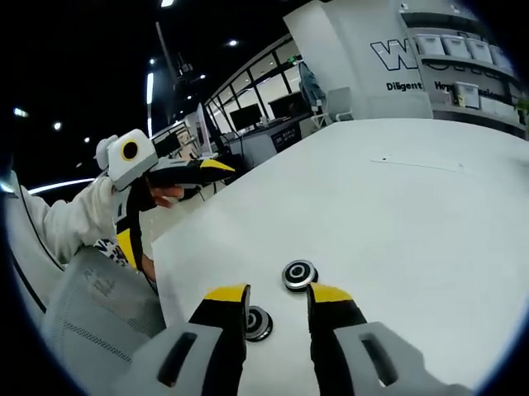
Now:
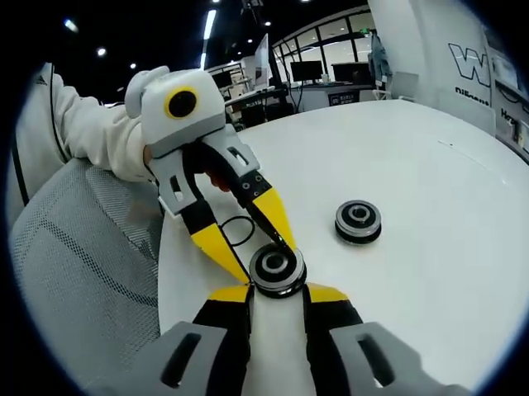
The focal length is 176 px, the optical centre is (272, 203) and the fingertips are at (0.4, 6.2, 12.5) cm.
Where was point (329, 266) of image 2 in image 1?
[285, 312]
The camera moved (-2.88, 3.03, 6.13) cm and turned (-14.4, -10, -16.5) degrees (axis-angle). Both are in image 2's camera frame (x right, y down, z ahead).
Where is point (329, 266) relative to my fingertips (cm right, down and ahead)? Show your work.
In image 1: (285, 312)
Lens distortion: too large to triangulate
Estimated depth ≈ 13.1 cm
Right of the camera ≈ 4.6 cm
Down from the camera ≈ 5.1 cm
From the fingertips = (right, down, depth) − fingertips = (4.6, 5.1, 13.1) − (0.4, 6.2, 12.5) = (4.2, -1.1, 0.6) cm
Would the fingertips close on that exact spot? maybe
